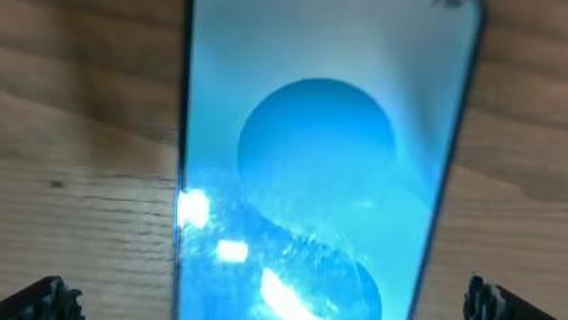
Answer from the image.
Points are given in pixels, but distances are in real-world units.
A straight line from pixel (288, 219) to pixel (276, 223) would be 0.004 m long.
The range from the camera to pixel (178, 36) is 0.117 m.
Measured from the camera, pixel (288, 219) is 0.128 m away.
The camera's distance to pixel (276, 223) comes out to 0.128 m.
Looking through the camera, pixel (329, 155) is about 0.122 m away.
